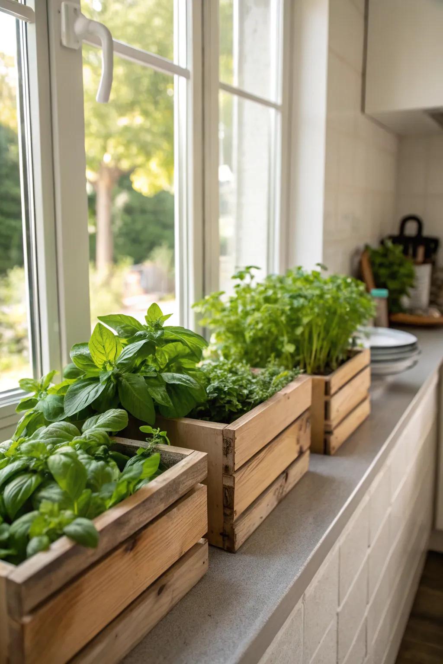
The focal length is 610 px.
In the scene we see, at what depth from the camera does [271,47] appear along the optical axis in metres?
1.84

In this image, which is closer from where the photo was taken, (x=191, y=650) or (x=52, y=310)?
(x=191, y=650)

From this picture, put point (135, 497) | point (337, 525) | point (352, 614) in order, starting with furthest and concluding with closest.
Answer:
1. point (352, 614)
2. point (337, 525)
3. point (135, 497)

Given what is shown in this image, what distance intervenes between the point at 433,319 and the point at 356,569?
61.3 inches

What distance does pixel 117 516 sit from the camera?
609mm

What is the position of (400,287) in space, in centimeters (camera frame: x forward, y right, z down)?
(248, 73, -18)

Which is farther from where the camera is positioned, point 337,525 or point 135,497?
point 337,525

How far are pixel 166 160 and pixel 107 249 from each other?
20.5ft

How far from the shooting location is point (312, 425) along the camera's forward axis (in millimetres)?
1275

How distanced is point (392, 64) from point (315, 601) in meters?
1.93

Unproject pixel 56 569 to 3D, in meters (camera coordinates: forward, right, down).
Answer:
(0.53, -0.15, 0.21)

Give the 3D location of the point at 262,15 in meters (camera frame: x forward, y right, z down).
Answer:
(1.78, 0.12, -0.93)

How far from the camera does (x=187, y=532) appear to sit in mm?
752

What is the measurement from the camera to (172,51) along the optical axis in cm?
143

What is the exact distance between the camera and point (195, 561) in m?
0.78

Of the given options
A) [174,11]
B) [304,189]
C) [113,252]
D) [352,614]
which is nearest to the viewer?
[352,614]

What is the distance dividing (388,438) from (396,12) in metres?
1.62

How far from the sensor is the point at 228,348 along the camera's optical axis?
1.34m

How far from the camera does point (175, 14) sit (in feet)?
4.65

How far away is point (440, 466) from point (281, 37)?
1585 millimetres

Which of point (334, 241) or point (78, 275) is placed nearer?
point (78, 275)

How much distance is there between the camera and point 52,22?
1.01 m

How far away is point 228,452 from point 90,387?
0.70 feet
